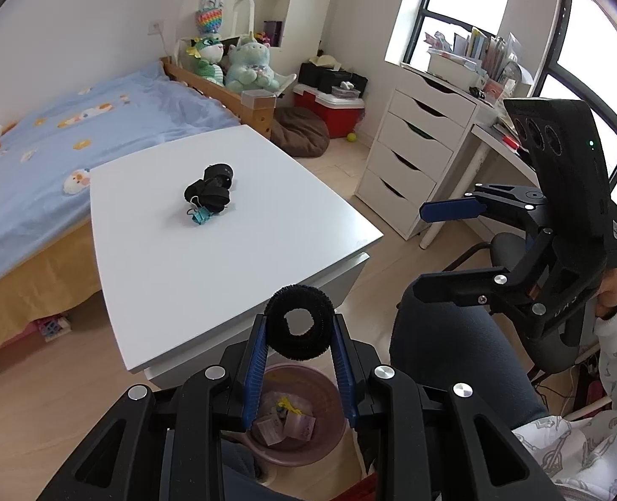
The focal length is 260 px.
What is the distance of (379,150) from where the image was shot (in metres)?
1.041

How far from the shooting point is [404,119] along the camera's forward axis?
0.882 meters

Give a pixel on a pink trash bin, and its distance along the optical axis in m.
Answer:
[297, 422], 0.519 m

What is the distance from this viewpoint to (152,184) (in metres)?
0.334

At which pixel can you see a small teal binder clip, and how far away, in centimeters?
(200, 217), 29.7 centimeters

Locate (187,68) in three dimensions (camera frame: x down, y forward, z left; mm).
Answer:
(-903, 948, 578)

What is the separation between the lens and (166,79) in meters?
0.914

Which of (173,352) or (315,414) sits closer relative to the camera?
(173,352)

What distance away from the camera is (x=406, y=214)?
107.3 cm

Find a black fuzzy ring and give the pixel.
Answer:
(299,328)

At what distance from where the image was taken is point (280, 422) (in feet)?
1.675

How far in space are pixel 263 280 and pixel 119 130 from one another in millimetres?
747

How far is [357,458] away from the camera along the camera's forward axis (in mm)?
514

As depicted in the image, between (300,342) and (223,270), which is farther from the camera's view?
(223,270)

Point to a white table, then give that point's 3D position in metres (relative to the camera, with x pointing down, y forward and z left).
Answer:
(220, 244), at (-0.007, 0.285, 0.099)

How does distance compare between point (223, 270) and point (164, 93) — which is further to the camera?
point (164, 93)

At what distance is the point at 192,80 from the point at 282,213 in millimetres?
849

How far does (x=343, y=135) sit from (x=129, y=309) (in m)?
1.762

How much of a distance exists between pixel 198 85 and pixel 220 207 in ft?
2.453

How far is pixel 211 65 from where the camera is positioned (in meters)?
0.949

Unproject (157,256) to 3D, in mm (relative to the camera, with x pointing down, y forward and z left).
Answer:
(6, 255, 168)
